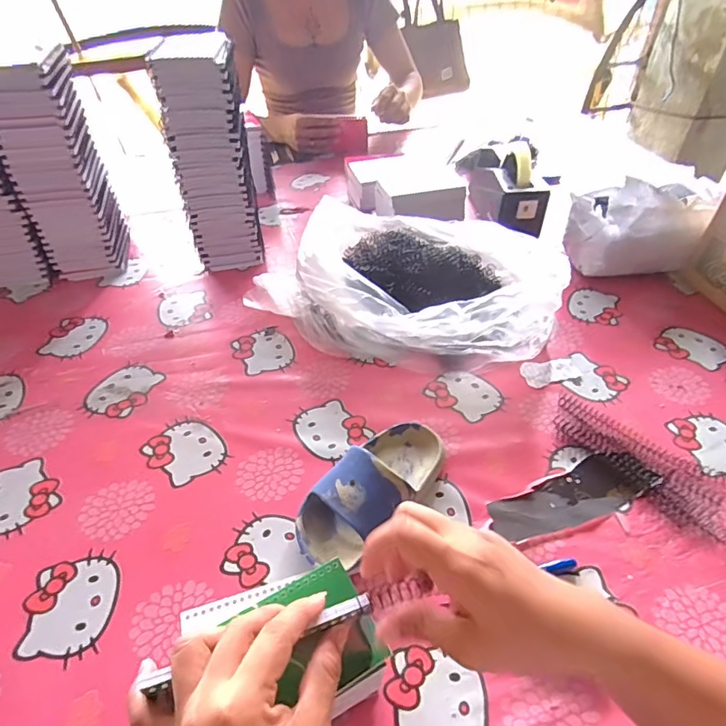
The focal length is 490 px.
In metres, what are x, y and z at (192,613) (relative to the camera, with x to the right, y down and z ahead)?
(-0.141, 0.207, 0.406)

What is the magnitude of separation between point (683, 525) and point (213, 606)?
43.0 centimetres

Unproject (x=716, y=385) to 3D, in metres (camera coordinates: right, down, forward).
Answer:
(0.429, 0.027, 0.595)

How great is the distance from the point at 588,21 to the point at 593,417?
74.46 inches

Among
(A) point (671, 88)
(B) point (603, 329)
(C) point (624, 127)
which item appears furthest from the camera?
(C) point (624, 127)

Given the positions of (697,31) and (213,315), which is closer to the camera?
(213,315)

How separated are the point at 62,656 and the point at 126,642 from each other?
48 millimetres

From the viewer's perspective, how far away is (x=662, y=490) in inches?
18.93

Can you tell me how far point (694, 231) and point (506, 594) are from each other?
67.0cm

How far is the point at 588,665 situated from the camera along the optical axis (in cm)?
25.8

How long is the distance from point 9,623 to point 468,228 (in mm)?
680

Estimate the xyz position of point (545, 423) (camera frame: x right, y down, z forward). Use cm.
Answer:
(20.4, 6.8, 54.8)

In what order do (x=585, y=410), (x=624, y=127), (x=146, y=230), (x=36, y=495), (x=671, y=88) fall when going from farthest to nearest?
1. (x=624, y=127)
2. (x=671, y=88)
3. (x=146, y=230)
4. (x=585, y=410)
5. (x=36, y=495)

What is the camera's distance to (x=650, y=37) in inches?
75.71

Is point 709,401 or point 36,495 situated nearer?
point 36,495

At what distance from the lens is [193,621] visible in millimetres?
402

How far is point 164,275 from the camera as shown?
0.769 meters

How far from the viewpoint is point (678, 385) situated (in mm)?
593

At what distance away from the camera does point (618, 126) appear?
2.161 m

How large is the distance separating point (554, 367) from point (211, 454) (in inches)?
16.61

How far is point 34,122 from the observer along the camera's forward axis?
62.1cm

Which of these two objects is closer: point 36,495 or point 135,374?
point 36,495

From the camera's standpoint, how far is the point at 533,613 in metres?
0.259
